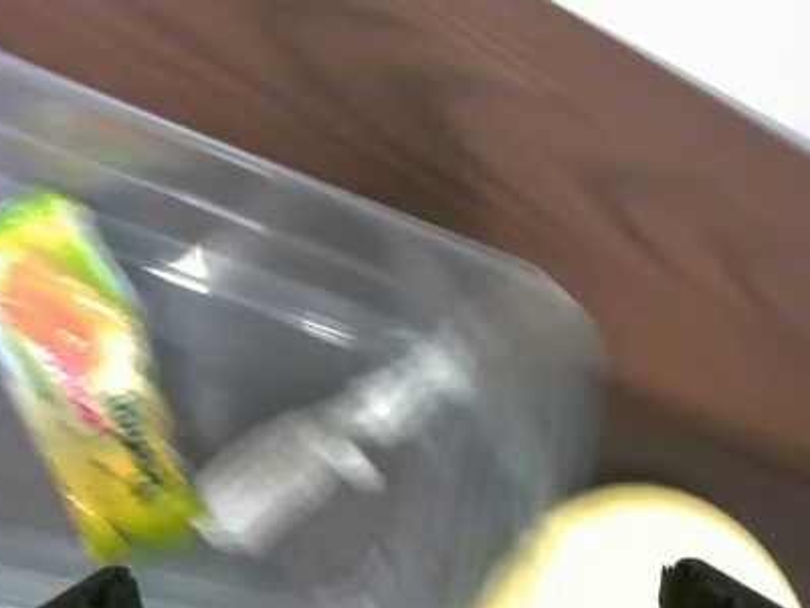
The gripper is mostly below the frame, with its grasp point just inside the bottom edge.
In which lateral direction, left or right, does the snack wrapper at (37,281) sit relative to the gripper? Answer: Hmm, left.
Would moving the gripper 12 inches in its pointing direction leave it still before the snack wrapper at (37,281)? Answer: nope
